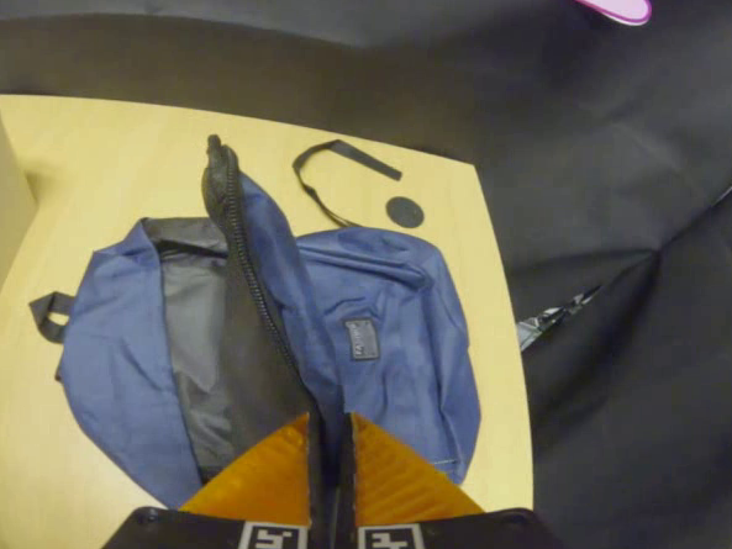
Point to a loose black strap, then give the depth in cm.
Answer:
(375, 165), 57.7 cm

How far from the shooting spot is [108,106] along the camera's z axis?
0.512 metres

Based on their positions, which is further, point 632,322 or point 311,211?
point 632,322

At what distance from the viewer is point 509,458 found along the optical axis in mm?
407

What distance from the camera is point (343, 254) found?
1.270 ft

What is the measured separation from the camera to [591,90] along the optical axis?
0.444m

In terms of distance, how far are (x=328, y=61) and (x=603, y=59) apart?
36.4 cm

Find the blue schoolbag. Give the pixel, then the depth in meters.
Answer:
(385, 349), 0.361 meters

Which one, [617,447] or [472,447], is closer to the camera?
[472,447]

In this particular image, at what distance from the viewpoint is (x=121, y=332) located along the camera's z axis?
0.328m

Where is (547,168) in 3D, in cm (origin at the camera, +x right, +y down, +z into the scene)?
(29.8, -19.4, 59.7)

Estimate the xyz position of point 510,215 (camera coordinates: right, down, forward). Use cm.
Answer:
(26.6, -12.3, 70.6)

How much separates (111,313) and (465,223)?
0.476 m

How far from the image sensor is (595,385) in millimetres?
752

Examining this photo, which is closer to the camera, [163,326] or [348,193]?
[163,326]

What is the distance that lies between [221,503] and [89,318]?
32.9cm

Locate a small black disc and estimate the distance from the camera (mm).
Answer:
(405, 212), 547 mm

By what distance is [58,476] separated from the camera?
0.249 meters

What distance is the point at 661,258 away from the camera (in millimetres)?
633

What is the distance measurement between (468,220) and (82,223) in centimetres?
52.4
